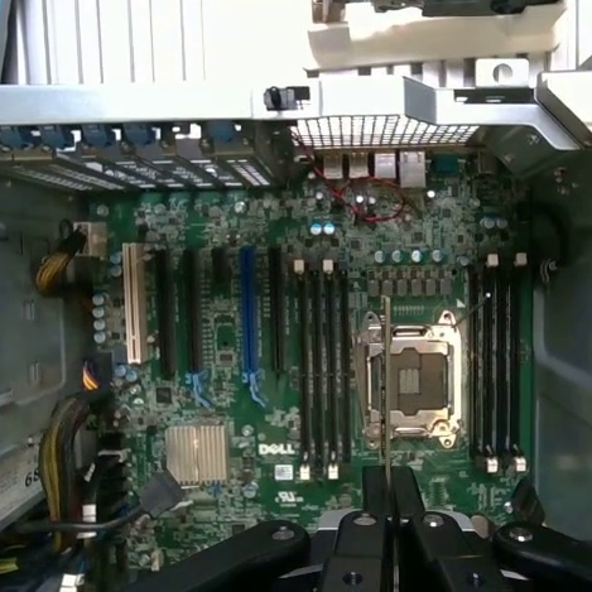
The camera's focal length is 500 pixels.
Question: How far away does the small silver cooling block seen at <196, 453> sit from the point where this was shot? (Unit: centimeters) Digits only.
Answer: 37

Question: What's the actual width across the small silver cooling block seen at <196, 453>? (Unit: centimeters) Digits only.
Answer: 5

